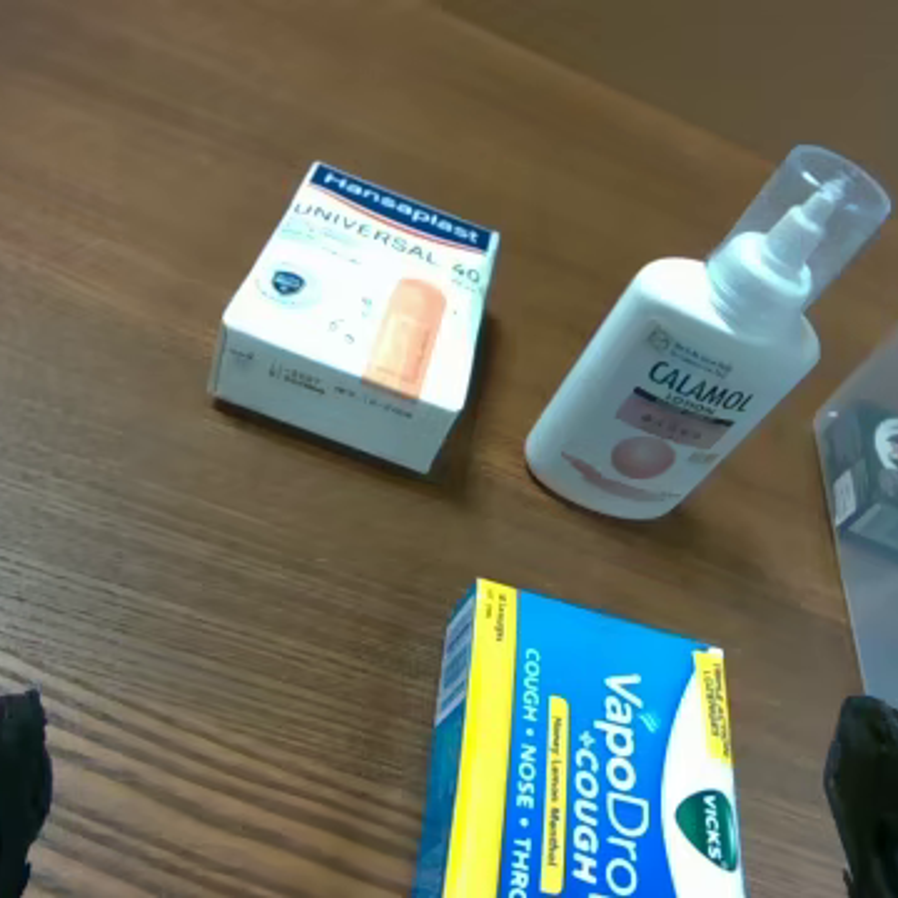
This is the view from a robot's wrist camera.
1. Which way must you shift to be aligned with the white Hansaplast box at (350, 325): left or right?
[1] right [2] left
2
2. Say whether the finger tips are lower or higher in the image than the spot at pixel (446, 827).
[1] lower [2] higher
2
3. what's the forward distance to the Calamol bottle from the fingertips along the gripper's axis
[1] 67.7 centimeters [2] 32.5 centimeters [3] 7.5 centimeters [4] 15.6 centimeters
4
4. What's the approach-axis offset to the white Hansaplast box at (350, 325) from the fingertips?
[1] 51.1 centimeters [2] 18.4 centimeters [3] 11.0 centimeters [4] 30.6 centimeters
2
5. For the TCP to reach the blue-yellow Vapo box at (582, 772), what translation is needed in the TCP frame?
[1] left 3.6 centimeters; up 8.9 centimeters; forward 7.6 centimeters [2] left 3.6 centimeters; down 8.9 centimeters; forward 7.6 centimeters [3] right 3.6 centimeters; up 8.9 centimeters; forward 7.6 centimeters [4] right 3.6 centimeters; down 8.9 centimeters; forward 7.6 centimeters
4
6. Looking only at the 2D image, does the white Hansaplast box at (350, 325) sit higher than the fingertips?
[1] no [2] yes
2
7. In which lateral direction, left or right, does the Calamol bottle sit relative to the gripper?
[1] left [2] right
2
